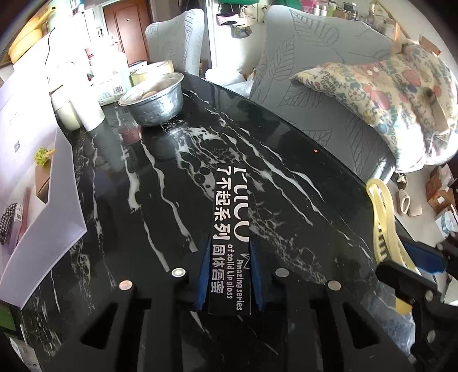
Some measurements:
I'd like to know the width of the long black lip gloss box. around 2.4 cm
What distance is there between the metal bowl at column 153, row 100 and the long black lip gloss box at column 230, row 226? around 17.3 cm
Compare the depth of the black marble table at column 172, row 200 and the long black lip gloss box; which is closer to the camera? the long black lip gloss box
